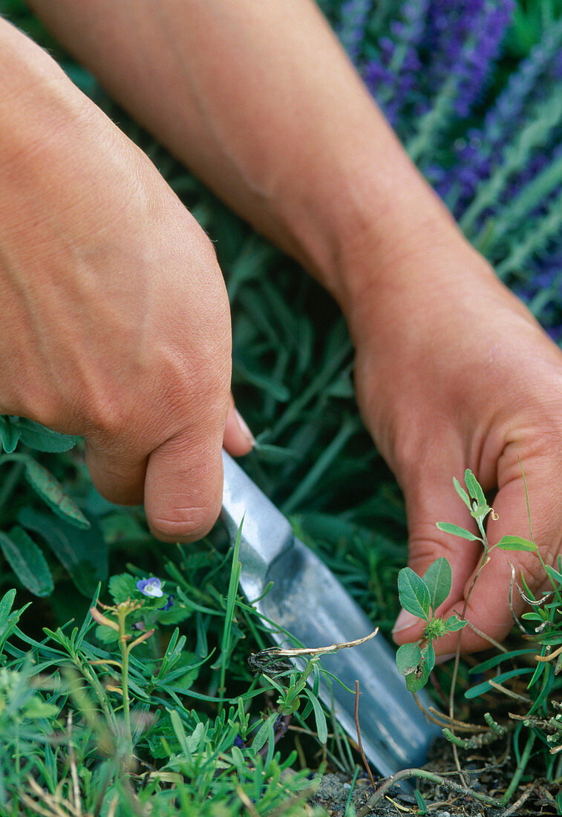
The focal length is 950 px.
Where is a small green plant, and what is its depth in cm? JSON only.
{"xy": [440, 586], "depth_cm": 34.6}
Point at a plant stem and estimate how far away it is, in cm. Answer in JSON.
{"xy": [125, 676], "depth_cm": 30.0}
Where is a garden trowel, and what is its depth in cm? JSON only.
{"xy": [324, 626], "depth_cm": 41.5}
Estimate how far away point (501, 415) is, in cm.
42.8
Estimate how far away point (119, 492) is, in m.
0.406
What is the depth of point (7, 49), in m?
0.319
